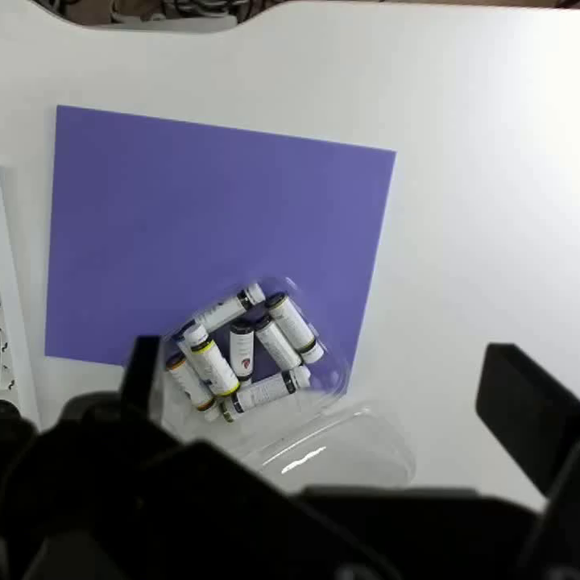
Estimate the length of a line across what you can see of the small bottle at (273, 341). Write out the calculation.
Physical span ≈ 6.0 cm
Opposite edges: (258, 320), (293, 367)
Span in pixels = √((293 − 258)² + (367 − 320)²) = 59 px
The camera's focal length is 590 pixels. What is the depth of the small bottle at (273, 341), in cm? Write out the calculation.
Distance from the camera = focal length × physical span ÷ span in pixels = 590 × 6.0 ÷ 59 = 60.0 cm
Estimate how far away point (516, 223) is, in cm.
58.1
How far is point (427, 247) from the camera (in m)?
0.589
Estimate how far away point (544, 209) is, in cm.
57.7
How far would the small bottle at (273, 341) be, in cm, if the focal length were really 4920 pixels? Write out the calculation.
Distance from the camera = focal length × physical span ÷ span in pixels = 4920 × 6.0 ÷ 59 = 500.3 cm
